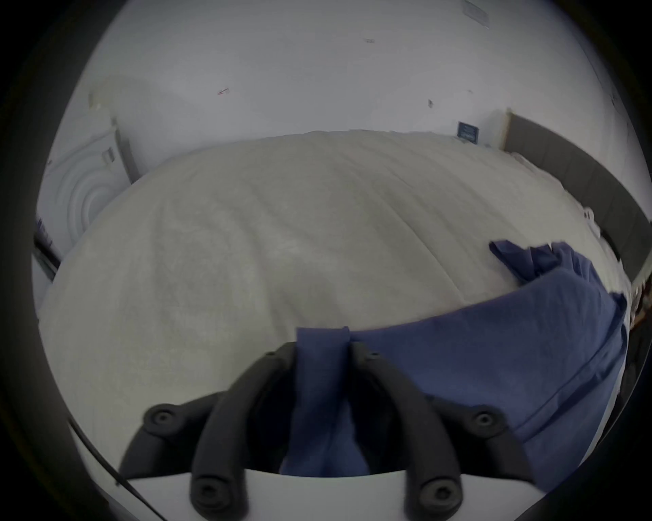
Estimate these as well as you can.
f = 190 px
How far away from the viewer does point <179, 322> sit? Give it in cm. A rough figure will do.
Its depth is about 12 centimetres.
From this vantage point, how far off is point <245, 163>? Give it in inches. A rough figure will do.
About 15 inches from the camera.
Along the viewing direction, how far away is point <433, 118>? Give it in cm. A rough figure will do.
I'd say 73 centimetres.
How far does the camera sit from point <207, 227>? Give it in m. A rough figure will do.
Approximately 0.20 metres.
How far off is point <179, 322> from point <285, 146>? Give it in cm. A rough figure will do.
About 53 centimetres apart.
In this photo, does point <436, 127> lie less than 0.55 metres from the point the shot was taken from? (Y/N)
N
